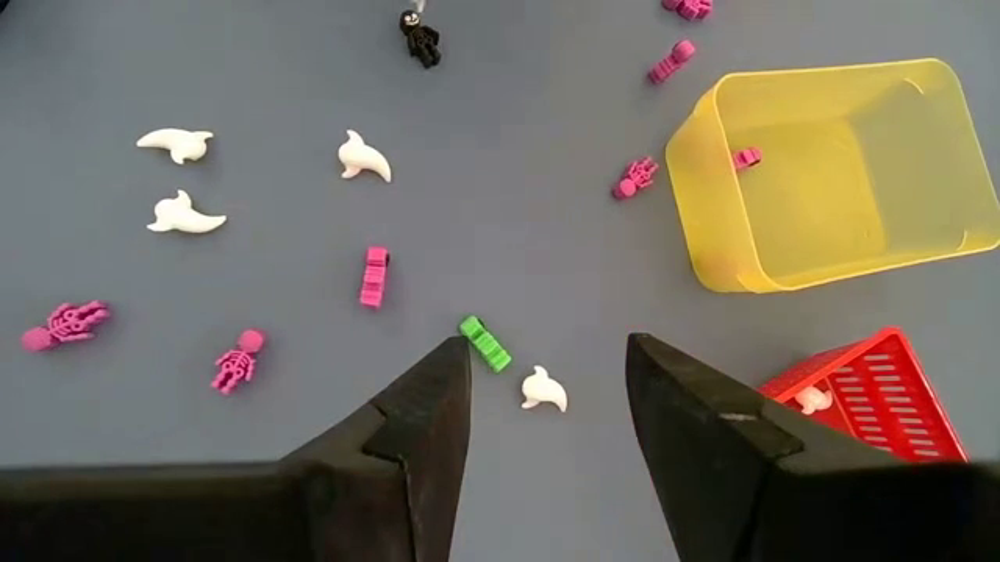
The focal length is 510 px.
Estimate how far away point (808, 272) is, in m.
0.350
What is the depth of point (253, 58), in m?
0.294
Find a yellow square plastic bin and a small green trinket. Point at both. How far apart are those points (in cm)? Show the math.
Yellow square plastic bin: at (828, 174), depth ≈ 37.1 cm
Small green trinket: at (486, 344), depth ≈ 28.4 cm
Difference in the image plane ≈ 27.3 cm
Depth difference = 37.1 − 28.4 = 8.7 cm
Straight-line distance = √(difference in the image plane² + depth difference²) = √(27.3² + 8.7²) = 28.7 cm
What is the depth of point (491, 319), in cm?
30.1
